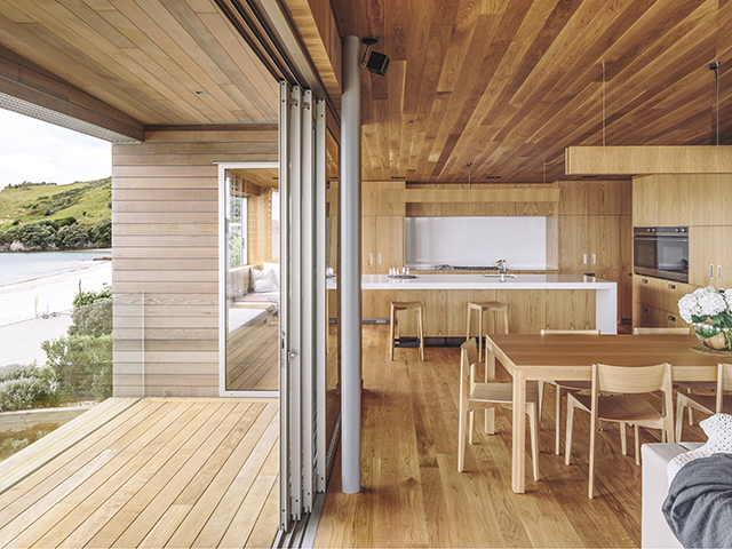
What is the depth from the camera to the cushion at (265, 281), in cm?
460.4
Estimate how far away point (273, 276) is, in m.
4.613
